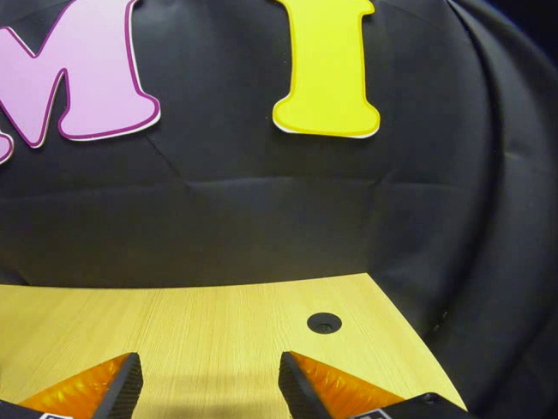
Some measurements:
I'd like the distance from the camera to point [23, 225].
Answer:
343 mm
Give the depth of point [162, 55] relative to the camera.
Answer:
303 mm
quick q: point [51, 155] farther from cam than point [382, 176]?
Answer:
no
How far is point [241, 49] from me, looking through this camera?
Answer:
326 mm
